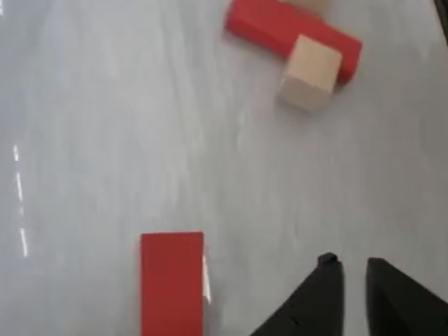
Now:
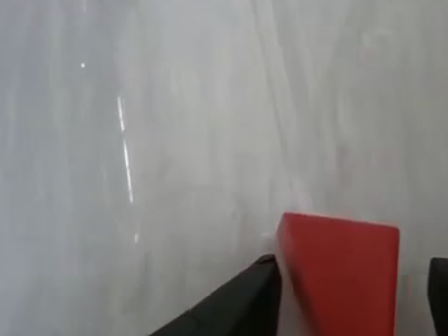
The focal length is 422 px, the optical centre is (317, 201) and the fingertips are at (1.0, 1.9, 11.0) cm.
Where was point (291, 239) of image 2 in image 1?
[146, 252]
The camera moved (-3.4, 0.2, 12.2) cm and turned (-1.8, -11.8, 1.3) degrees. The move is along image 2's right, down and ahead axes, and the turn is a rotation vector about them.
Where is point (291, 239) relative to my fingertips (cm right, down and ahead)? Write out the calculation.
Match in image 1: (146, 252)
Lens distortion: small
Without the rotation = (146, 252) rotated by (1.8, 11.8, -1.3) degrees = (242, 239)
Disparity in x = 242 - 291 = -49 px
Pixels from centre = 242 - 317 = -75 px
Depth = (focal length * move right - pixels from centre * move ahead) / disparity = (422 * (-3.4) - (-75) * 12.2) / (-49) = (-1434.8 - (-915)) / (-49) = -519.8 / (-49) = 10.6 cm
Right of the camera = (x - centre x) * depth / focal length = (291 - 317) * 10.6 / 422 = -0.7 cm
Down from the camera = (y - centre y) * depth / focal length = (239 - 201) * 10.6 / 422 = 1.0 cm
Offset = (right, down, depth) - fingertips = (-0.7, 1.0, 10.6) - (1.0, 1.9, 11.0) = (-1.7, -0.9, -0.4) cm
Would the fingertips close on that exact spot? maybe
